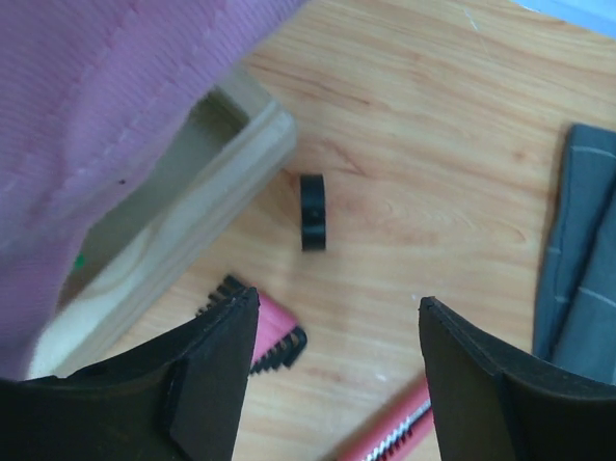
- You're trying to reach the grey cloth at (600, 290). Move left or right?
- Right
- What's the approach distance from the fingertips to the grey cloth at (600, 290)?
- 6.2 centimeters
